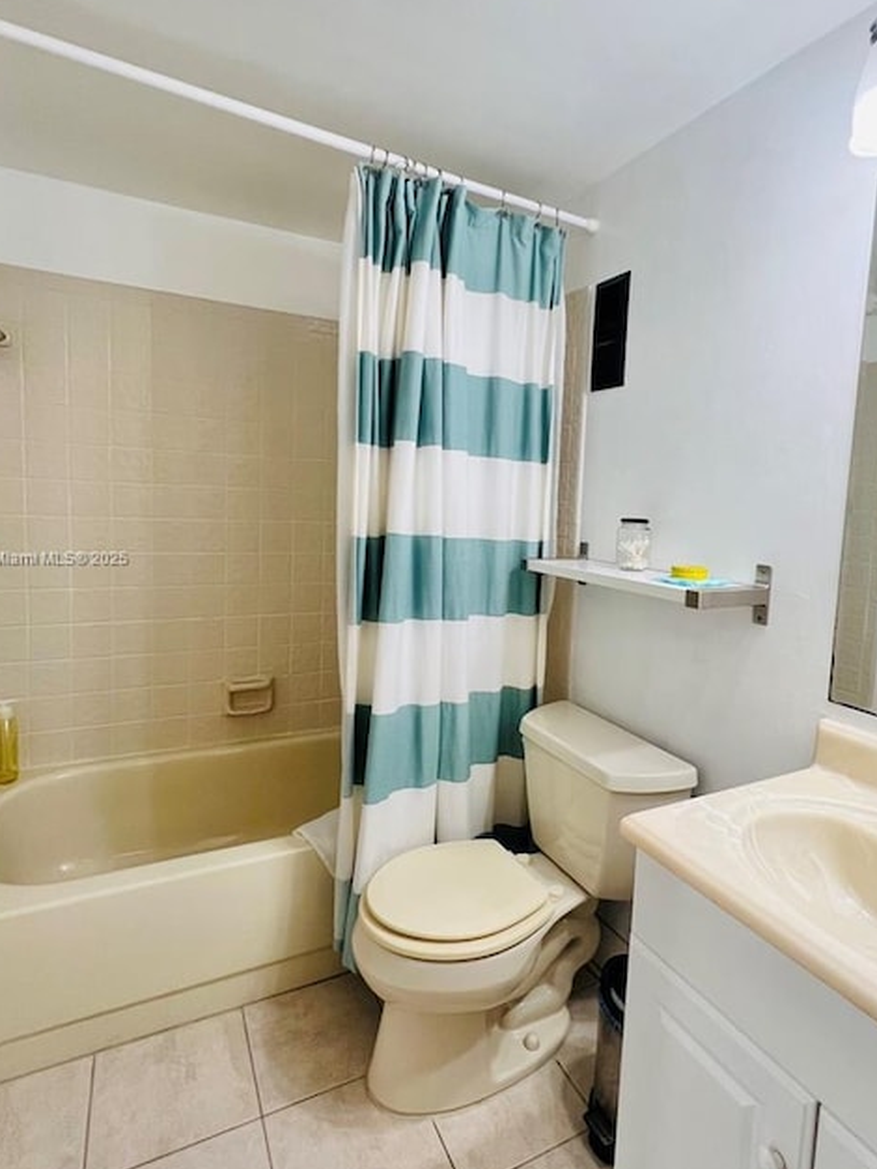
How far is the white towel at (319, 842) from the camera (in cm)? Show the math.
Endpoints: (334, 808), (330, 876)
Real size ≈ 18.6 cm
Size in the image = √((334 - 330)² + (876 - 808)²) = 68 px
Focal length ≈ 630 px
Distance from the camera = focal length · real size / size in the image = 630 · 18.6 / 68 = 172.3 cm
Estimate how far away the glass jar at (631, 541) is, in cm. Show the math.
Endpoints: (634, 517), (632, 570)
Real size ≈ 13.1 cm
Size in the image = √((634 - 632)² + (570 - 517)²) = 53 px
Distance from the camera = focal length · real size / size in the image = 630 · 13.1 / 53 = 155.7 cm
